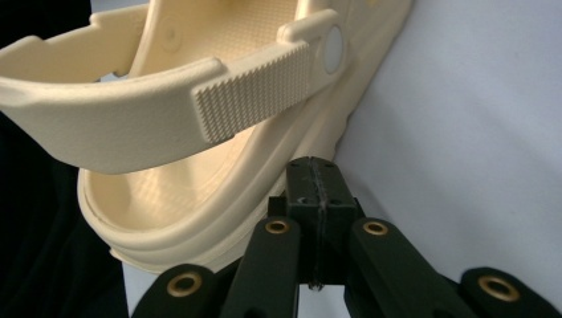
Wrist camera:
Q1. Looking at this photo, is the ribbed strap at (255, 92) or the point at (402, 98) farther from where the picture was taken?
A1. the point at (402, 98)

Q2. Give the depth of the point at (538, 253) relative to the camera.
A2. approximately 10.2 centimeters

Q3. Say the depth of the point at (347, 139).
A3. approximately 14.1 centimeters

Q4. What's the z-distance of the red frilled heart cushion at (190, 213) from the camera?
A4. red frilled heart cushion not visible

